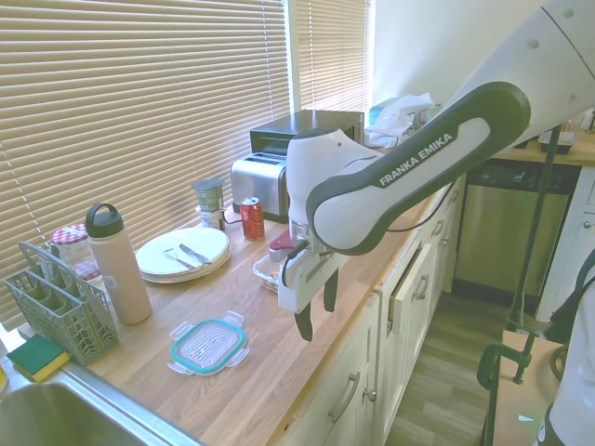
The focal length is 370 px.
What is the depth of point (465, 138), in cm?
34.5
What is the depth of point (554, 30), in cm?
32.2
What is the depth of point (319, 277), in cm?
58.7
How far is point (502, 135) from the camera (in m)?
0.334
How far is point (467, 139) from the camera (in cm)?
34.4
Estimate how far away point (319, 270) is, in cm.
58.3
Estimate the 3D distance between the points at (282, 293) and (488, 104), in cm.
35.4
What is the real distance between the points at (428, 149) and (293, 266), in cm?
25.6
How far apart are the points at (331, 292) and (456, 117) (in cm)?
41.2
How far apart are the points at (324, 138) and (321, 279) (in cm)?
22.9
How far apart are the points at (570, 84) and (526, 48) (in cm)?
4.9
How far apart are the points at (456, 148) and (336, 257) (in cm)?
32.3
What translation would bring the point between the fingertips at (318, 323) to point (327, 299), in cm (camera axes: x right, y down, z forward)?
1.9, -4.0, 2.0
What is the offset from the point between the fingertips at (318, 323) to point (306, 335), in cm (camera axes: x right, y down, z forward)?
-2.3, 0.8, -4.5
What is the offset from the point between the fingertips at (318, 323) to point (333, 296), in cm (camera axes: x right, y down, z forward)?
2.8, -4.7, 1.0
